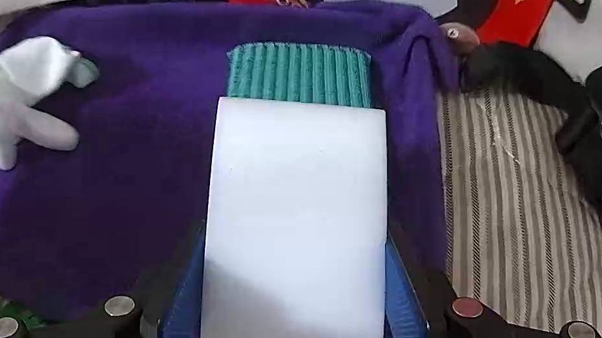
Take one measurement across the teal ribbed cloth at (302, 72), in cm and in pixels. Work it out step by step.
Actual size ≈ 8.6 cm
Edge pixels: (230, 67), (371, 78)
Size in pixels = √((371 - 230)² + (78 - 67)²) = 141 px
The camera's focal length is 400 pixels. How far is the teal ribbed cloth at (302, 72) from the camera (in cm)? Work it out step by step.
Distance = focal length × actual size / size in pixels = 400 × 8.6 / 141 = 24.4 cm
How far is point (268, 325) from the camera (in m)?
0.097
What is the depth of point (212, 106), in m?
0.249
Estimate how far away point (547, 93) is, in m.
0.241
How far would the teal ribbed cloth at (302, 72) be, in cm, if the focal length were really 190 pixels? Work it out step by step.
Distance = focal length × actual size / size in pixels = 190 × 8.6 / 141 = 11.6 cm
